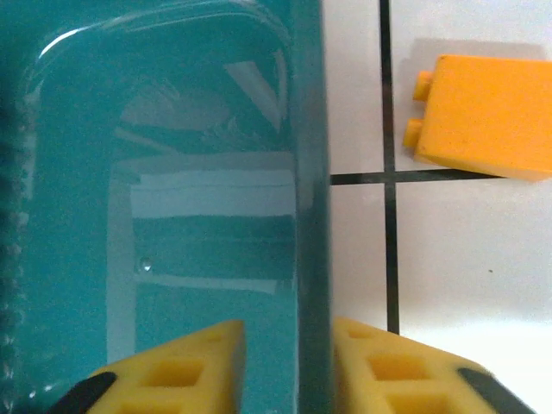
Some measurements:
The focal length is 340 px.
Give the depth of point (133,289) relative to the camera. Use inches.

The camera is 5.4 inches from point (133,289).

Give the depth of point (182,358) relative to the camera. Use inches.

The camera is 2.7 inches from point (182,358).

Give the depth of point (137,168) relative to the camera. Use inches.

The camera is 5.6 inches from point (137,168).

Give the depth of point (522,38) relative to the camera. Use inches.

The camera is 4.3 inches from point (522,38).

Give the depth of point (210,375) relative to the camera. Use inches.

The camera is 2.4 inches from point (210,375).

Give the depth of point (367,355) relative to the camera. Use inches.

The camera is 2.7 inches from point (367,355).

